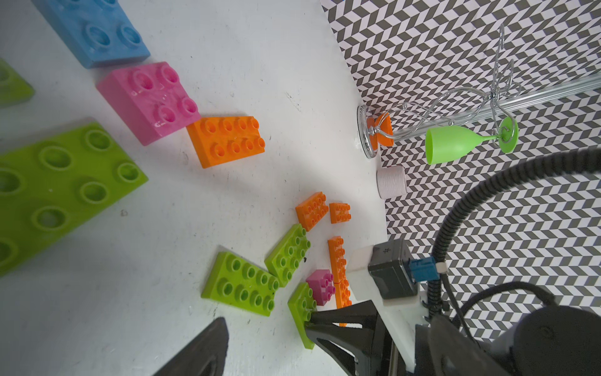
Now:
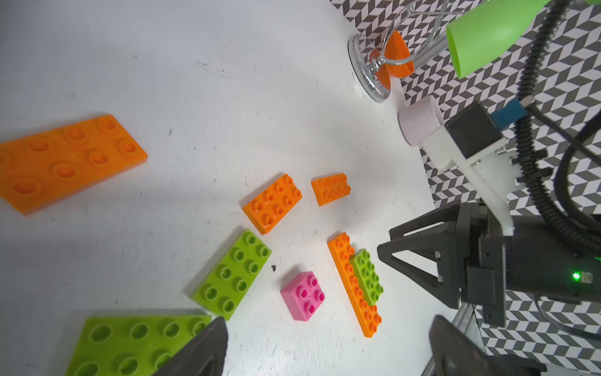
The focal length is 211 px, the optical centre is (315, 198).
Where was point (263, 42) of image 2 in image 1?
[318, 92]
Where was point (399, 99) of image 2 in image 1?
[378, 160]
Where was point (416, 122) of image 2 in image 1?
[389, 182]
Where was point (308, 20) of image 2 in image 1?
[340, 84]
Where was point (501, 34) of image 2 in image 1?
[458, 149]
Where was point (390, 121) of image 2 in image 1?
[372, 175]
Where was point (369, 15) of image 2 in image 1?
[372, 94]
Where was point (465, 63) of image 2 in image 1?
[435, 155]
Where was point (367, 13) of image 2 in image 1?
[371, 92]
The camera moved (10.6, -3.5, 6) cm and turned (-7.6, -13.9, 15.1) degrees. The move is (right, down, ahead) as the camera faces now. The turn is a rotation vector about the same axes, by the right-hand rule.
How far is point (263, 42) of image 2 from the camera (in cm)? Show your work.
Same point in image 1: (318, 92)
Lens distortion: small, but non-square pixels can throw off triangulation
Estimated depth ≈ 27.6 cm
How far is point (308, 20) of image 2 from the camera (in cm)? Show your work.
Same point in image 1: (340, 84)
Lens distortion: small, but non-square pixels can throw off triangulation
Estimated depth ≈ 37.3 cm
